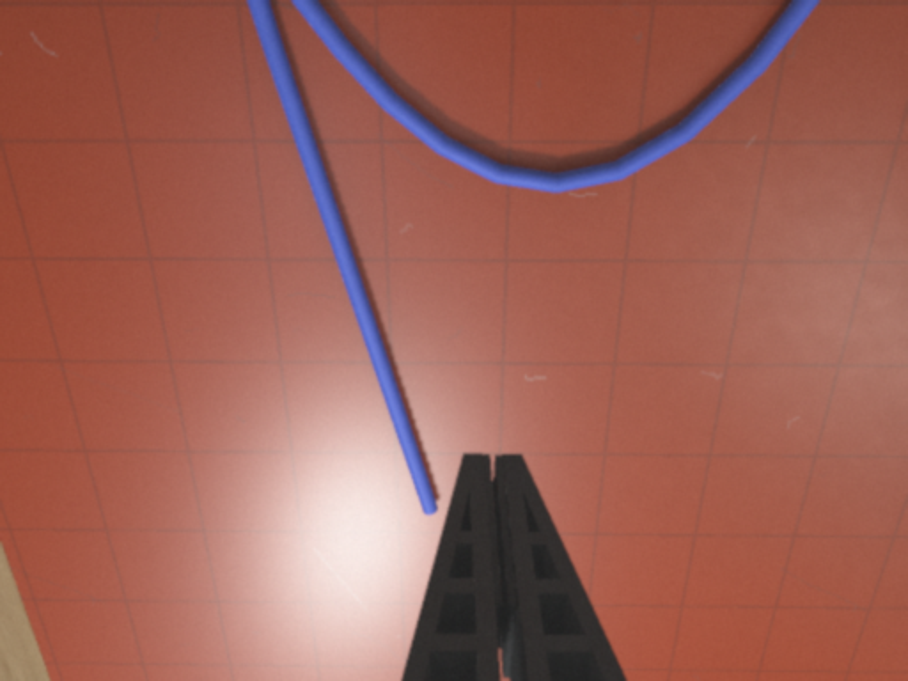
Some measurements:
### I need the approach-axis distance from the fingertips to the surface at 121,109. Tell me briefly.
It's 4.4 inches.

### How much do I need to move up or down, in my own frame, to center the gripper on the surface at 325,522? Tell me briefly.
Shift 4.1 inches down to line up.

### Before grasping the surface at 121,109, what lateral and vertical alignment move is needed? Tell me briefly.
Go 3.9 inches left and 1.8 inches up.

